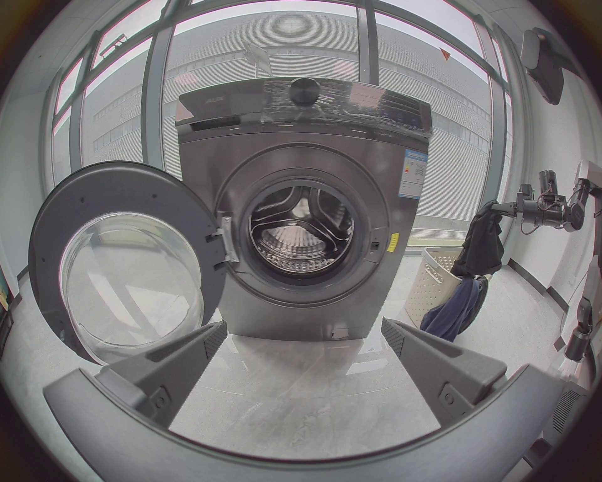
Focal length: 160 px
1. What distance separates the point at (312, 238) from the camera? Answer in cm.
73.1 cm
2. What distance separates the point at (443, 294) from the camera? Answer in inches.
19.6 in
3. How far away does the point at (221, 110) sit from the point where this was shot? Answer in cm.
25.3 cm
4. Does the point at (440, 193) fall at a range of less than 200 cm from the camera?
yep
